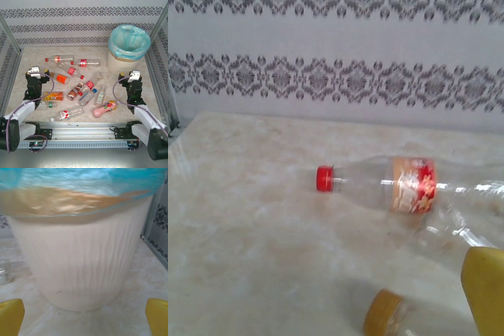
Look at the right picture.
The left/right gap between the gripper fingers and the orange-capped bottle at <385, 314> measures 5.6 cm right.
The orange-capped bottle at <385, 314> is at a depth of 23.3 cm.
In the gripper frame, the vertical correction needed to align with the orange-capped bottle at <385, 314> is 14.2 cm down.
